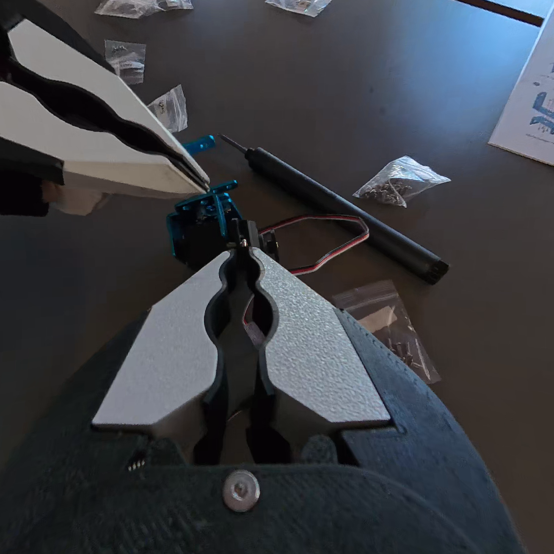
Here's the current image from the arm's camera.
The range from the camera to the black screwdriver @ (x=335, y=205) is 21.2 centimetres.
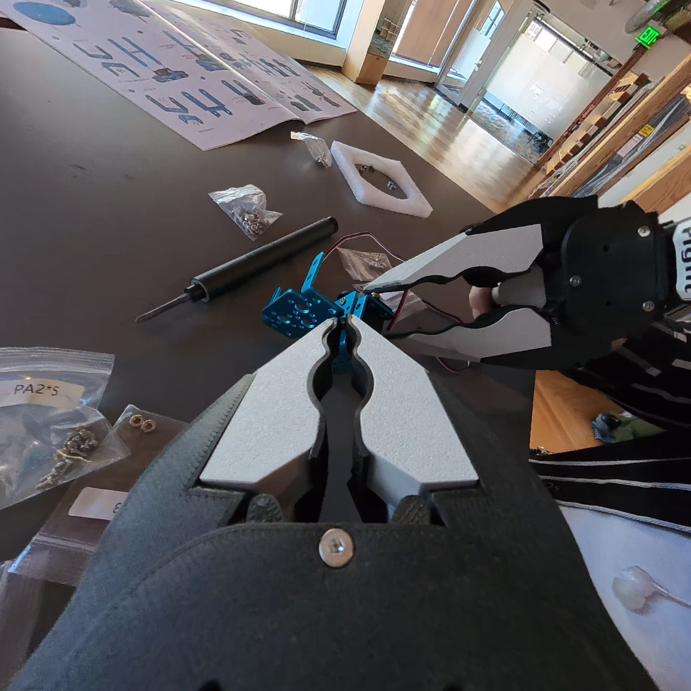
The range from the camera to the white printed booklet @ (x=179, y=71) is 33.1 centimetres.
